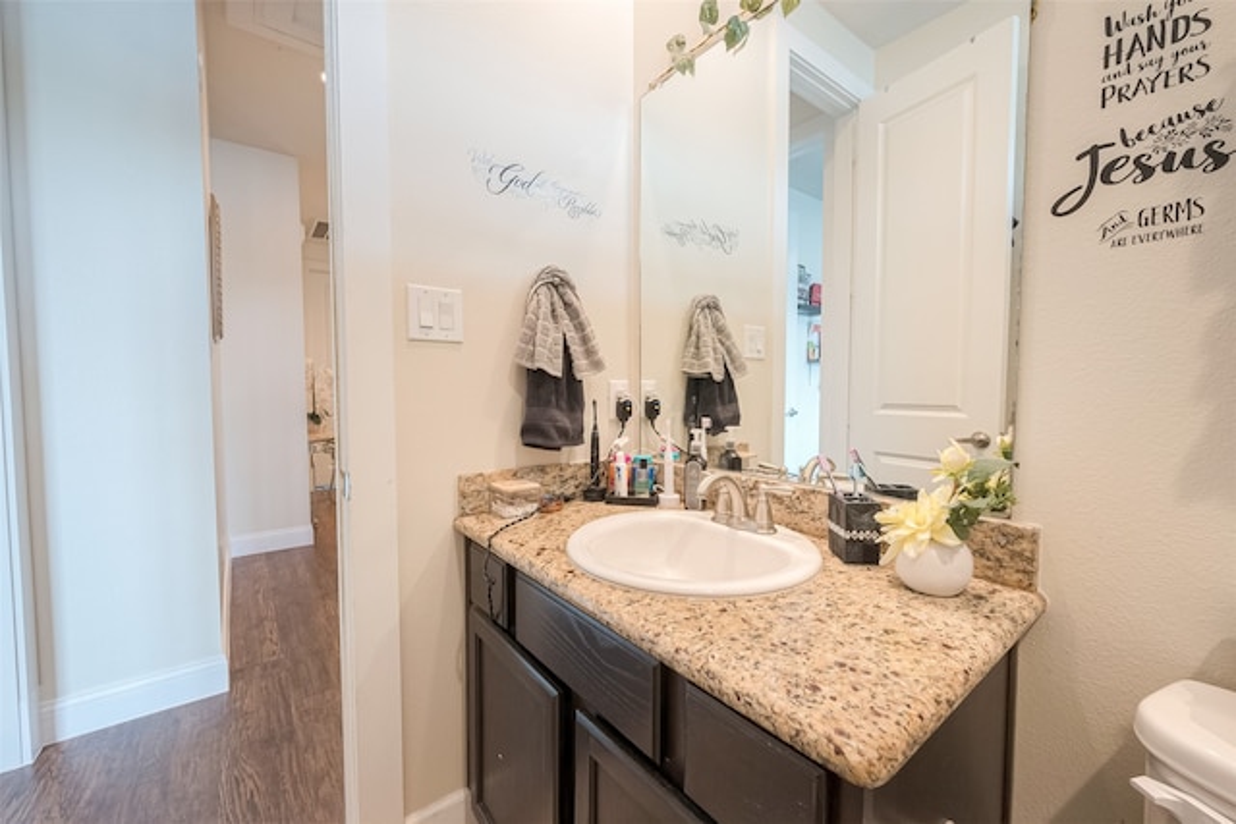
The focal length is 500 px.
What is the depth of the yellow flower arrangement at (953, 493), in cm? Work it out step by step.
Endpoints: (881, 551), (1011, 450)
Physical span ≈ 24.3 cm
Span in pixels = √((1011 − 881)² + (551 − 450)²) = 165 px
Depth = focal length × physical span / span in pixels = 500 × 24.3 / 165 = 73.6 cm
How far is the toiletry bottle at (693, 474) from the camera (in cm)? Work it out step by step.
Endpoints: (698, 428), (691, 510)
Physical span ≈ 21.0 cm
Span in pixels = √((698 − 691)² + (510 − 428)²) = 82 px
Depth = focal length × physical span / span in pixels = 500 × 21.0 / 82 = 128.0 cm
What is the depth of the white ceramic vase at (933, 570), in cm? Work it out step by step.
Endpoints: (893, 570), (973, 570)
Physical span ≈ 11.5 cm
Span in pixels = 973 − 893 = 80 px
Depth = focal length × physical span / span in pixels = 500 × 11.5 / 80 = 71.9 cm
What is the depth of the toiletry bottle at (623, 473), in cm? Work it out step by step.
Endpoints: (622, 449), (622, 497)
Physical span ≈ 13.0 cm
Span in pixels = 497 − 449 = 48 px
Depth = focal length × physical span / span in pixels = 500 × 13.0 / 48 = 135.4 cm
